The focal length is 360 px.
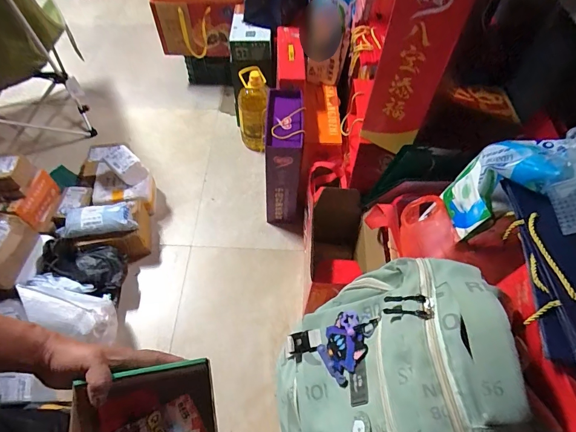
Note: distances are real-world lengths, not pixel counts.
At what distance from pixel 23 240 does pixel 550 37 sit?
5.566 ft

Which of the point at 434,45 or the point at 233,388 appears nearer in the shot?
the point at 434,45

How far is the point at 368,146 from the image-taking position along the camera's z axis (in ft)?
3.039

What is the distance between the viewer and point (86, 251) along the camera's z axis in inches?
49.82

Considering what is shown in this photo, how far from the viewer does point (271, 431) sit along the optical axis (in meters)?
1.074

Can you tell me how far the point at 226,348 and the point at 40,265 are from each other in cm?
73.0

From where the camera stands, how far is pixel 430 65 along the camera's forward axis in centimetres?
71.5

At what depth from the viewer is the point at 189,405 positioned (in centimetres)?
41.3

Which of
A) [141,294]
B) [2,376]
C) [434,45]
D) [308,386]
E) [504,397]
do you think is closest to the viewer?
[504,397]

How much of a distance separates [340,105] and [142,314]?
107.1cm

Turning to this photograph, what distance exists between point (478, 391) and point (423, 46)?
0.606 metres

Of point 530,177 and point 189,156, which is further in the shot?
point 189,156

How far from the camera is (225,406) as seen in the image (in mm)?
1114

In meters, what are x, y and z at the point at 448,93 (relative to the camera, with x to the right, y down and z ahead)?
(0.359, -0.275, 0.822)

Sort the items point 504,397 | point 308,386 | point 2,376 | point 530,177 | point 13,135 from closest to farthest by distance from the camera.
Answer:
point 504,397 < point 530,177 < point 308,386 < point 2,376 < point 13,135

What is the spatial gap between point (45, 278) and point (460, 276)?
4.350 feet

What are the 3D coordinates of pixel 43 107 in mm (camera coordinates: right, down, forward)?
(-1421, -629, 2016)

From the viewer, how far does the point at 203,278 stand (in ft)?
4.476

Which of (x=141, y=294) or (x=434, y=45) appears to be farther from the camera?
(x=141, y=294)

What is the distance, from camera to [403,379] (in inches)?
16.47

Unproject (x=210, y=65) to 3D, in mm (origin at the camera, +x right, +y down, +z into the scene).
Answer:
(-451, -877, 2066)

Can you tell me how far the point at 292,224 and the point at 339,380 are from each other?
3.214ft

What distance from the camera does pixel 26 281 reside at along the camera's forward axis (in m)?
1.196
